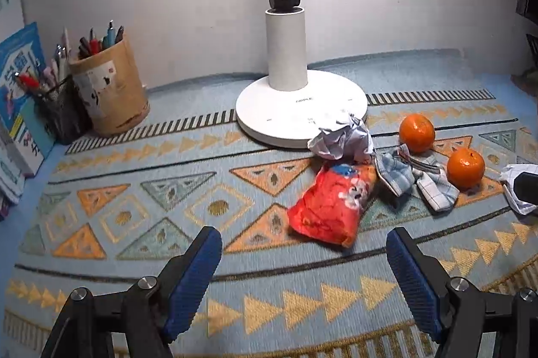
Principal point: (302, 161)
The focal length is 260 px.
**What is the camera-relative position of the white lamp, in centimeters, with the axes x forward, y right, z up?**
(29.3, -2.2, 5.7)

